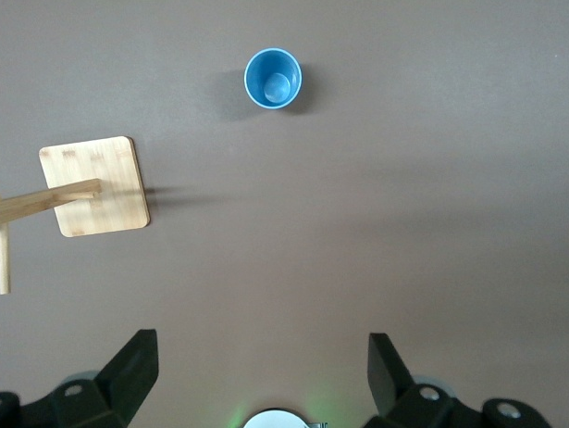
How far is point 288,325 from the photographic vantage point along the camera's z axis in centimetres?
69.0

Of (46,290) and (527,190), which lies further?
(46,290)

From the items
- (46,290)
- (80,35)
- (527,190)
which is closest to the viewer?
(80,35)

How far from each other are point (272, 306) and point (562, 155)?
1.906 ft

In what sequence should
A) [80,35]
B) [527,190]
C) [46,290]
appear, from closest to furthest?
[80,35] < [527,190] < [46,290]

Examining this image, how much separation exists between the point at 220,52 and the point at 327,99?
0.621 feet

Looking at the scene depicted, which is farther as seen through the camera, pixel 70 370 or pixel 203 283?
pixel 70 370

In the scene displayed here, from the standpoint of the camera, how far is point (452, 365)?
2.320ft

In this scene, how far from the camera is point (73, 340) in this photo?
0.700m

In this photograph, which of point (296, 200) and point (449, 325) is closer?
point (296, 200)

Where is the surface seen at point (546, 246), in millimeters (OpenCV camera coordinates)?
(482, 61, 652)

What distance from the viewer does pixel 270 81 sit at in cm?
59.1

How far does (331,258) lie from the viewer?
65.9cm

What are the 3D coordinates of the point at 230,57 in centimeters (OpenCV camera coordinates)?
(-8.7, -25.4, 58.4)

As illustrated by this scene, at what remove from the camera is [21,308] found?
0.685 meters

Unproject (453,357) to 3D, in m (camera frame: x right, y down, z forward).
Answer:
(0.336, 0.284, 0.703)

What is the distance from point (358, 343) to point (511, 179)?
0.410m

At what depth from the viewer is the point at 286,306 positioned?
681 mm

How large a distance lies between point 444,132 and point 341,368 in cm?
48.4

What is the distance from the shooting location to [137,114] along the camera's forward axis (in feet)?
1.982

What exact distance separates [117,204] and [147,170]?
0.080 metres

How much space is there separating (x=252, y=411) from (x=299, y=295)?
280mm

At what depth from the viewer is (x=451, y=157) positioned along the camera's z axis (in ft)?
2.025
